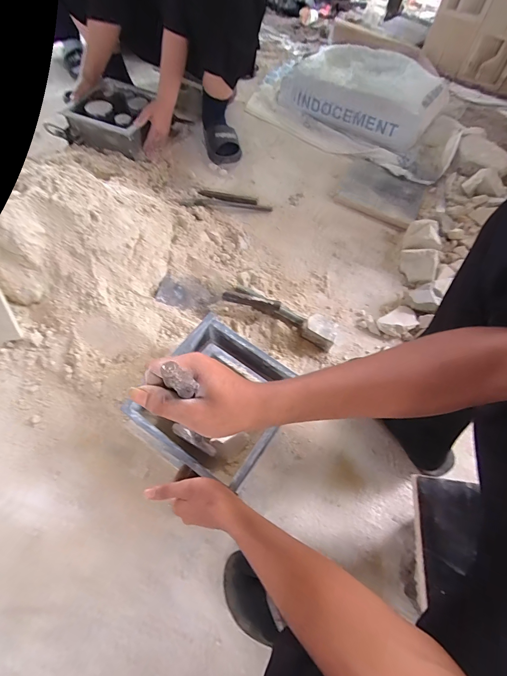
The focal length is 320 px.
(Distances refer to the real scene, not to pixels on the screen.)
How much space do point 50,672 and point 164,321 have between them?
1.895 feet

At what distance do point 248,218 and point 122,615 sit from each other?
0.89 metres

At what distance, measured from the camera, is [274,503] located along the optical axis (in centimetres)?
58.7

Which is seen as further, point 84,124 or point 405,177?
point 405,177

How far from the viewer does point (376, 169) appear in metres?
1.05

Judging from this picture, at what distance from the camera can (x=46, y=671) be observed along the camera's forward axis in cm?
46.0

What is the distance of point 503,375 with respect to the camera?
0.29 metres

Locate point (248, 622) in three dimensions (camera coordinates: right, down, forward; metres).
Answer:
(-0.008, 0.434, 0.491)

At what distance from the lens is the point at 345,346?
29.52 inches

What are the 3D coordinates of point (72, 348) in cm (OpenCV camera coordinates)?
(-36.7, 2.1, 65.4)

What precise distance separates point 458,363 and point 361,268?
2.068ft

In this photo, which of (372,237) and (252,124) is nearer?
(372,237)

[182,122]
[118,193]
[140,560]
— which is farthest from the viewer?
[182,122]

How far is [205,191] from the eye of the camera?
91.7cm

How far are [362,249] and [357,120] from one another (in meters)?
0.55

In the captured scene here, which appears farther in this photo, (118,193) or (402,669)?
(118,193)

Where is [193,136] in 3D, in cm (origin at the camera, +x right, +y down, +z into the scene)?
(-19.6, -65.4, 104.6)

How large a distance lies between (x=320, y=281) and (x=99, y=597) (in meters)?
0.76

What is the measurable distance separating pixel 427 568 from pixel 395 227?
836 millimetres

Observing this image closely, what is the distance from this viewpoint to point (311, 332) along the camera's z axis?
71.9 cm

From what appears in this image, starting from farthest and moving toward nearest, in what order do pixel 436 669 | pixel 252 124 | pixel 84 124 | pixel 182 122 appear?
1. pixel 252 124
2. pixel 182 122
3. pixel 84 124
4. pixel 436 669

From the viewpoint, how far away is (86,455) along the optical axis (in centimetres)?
59.2

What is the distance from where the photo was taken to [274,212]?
0.94 m
